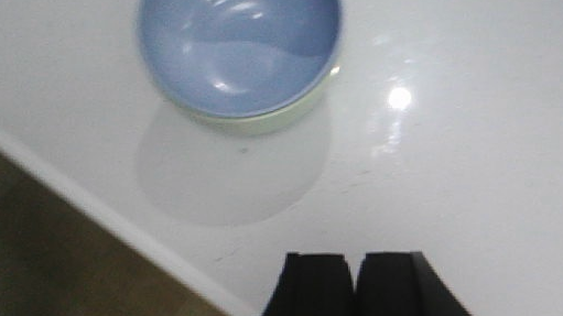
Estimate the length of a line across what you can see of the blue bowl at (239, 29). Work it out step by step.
Real span ≈ 13.3 cm
Edge pixels: (139, 22), (340, 22)
Span in pixels = 340 - 139 = 201 px
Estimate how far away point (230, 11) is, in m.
0.417
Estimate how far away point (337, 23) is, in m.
0.367
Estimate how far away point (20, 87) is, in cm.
42.4
